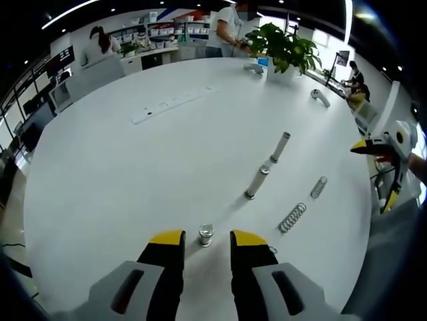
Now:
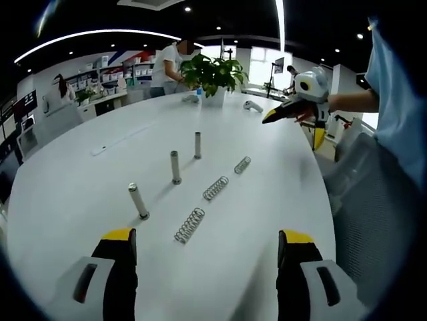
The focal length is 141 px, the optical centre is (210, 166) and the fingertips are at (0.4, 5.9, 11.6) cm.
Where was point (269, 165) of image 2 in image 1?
[341, 189]
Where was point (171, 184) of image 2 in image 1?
[243, 197]
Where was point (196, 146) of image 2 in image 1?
[279, 147]
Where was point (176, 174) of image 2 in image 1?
[253, 188]
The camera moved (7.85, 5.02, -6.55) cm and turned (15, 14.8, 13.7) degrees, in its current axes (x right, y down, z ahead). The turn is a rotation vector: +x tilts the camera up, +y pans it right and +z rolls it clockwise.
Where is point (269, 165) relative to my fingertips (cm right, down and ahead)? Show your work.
In image 1: (341, 189)
Lens distortion: too large to triangulate
Depth ≈ 29.8 cm
Right of the camera ≈ 13.5 cm
Down from the camera ≈ -0.1 cm
From the fingertips = (right, down, depth) - fingertips = (13.5, -0.1, 29.8) - (0.4, 5.9, 11.6) = (13.1, -6.0, 18.2) cm
Between the fingers? no
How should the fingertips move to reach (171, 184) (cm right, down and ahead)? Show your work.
In image 1: (243, 197)
Lens distortion: small
Without the rotation = (243, 197) rotated by (-15, -14.8, -13.7) degrees = (219, 232)
Parallax in x = 219 - 171 = 48 px
Pixels from centre = 219 - 210 = 9 px
Depth = (focal length × move right - pixels from centre × move ahead) / parallax = (141 × 7.85 - 9 × (-6.55)) / 48 = (1106.85 - (-58.95)) / 48 = 1165.8 / 48 = 24.3 cm
Right of the camera ≈ -7.0 cm
Down from the camera ≈ 3.4 cm
From the fingertips = (right, down, depth) - fingertips = (-7.0, 3.4, 24.3) - (0.4, 5.9, 11.6) = (-7.4, -2.5, 12.7) cm
Between the fingers? no
